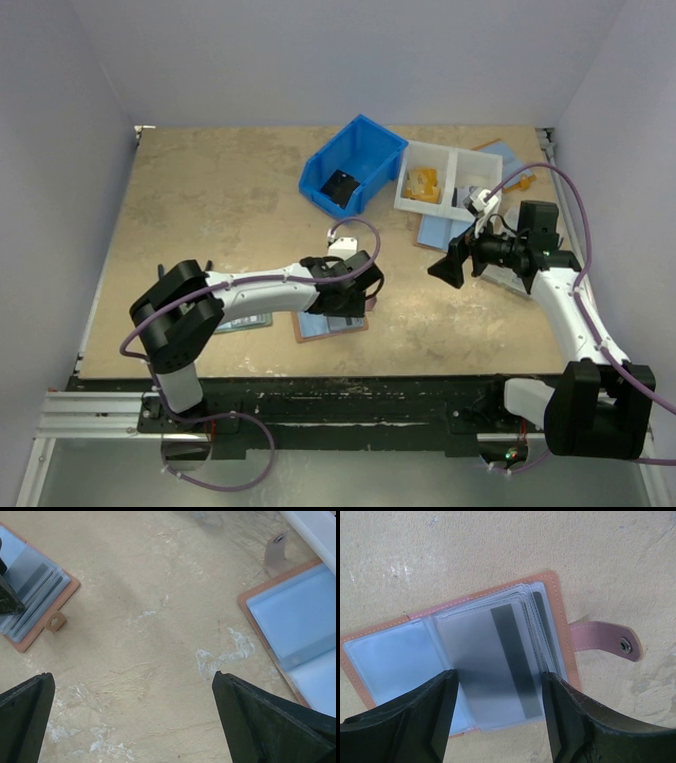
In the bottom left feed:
depth to the larger blue-lined folder @ column 319, row 632	25.4 cm
the larger blue-lined folder @ column 319, row 632 offset left or right	right by 16.0 cm
